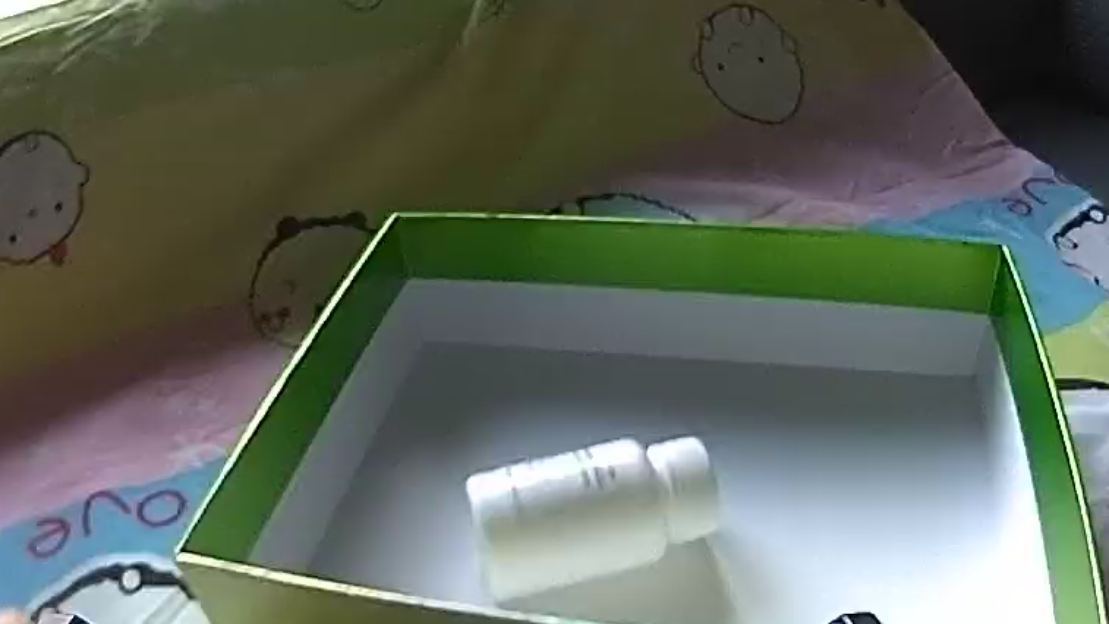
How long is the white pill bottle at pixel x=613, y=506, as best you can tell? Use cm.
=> It's about 8.4 cm long.
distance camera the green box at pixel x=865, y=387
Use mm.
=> 371 mm.
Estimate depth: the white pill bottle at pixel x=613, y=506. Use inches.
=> Looks like 11.7 in.
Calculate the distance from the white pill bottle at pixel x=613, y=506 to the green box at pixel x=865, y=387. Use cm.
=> The distance is about 15.2 cm.
